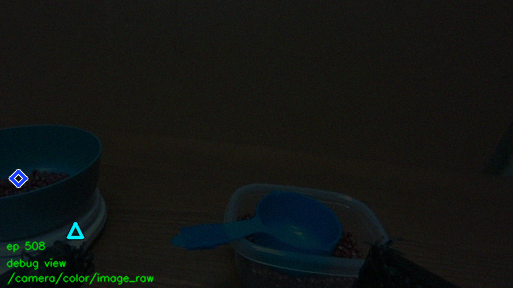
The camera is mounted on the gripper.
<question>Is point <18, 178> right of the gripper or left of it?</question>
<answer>Left.</answer>
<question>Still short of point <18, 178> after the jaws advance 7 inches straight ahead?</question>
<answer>Yes.</answer>
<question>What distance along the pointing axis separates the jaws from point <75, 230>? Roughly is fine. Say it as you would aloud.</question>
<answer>Seven inches.</answer>
